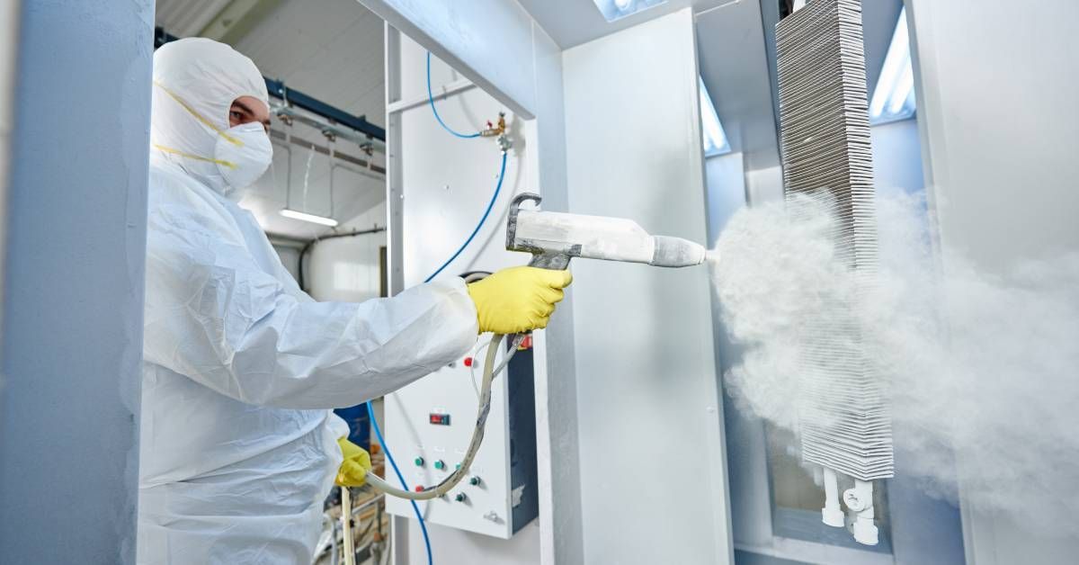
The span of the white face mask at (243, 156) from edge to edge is 5.3 in.
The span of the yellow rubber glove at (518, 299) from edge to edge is 4.0 in.
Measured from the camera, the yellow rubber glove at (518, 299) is 34.4 in away.
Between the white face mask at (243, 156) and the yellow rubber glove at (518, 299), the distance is 22.2 in.
